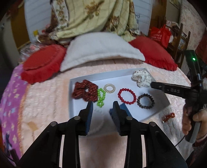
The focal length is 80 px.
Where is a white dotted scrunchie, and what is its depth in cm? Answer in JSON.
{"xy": [142, 77], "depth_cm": 27.2}
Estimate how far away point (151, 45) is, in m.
0.42
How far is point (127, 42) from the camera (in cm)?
37.0
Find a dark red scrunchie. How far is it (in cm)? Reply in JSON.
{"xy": [84, 92], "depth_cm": 25.2}
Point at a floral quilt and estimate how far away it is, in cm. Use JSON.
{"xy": [93, 18], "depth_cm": 58.1}
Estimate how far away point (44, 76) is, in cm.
30.0
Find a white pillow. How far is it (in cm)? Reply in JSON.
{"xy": [101, 50], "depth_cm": 33.5}
